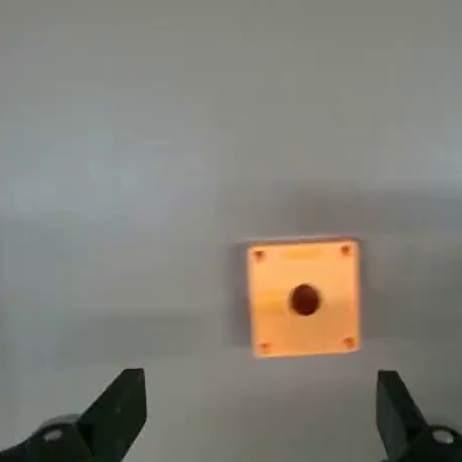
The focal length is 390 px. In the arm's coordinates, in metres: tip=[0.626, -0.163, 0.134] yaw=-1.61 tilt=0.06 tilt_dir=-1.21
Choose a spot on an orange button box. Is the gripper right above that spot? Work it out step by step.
Orange button box: pixel (303, 299)
Going straight down, the gripper lands at: (266, 307)
Offset right in the image ~ 0.025 m
Offset up in the image ~ 0.005 m
Image right, in the arm's axes = (cos(yaw), sin(yaw)) = (cos(-1.61), sin(-1.61)) = (-0.039, -0.999)
Image up, in the arm's axes = (-sin(yaw), cos(yaw)) = (0.999, -0.039)
Move = offset right * image right + offset up * image up = 0.025 * (-0.039, -0.999) + 0.005 * (0.999, -0.039) = (0.004, -0.025) m
New position = tip + move = (0.626, -0.163) + (0.004, -0.025) = (0.630, -0.188) m
Distance to move = sqrt(0.004**2 + (-0.025)**2) = 0.025 m
Lined up (within 0.02 m)? 0.025 >= 0.02, so no
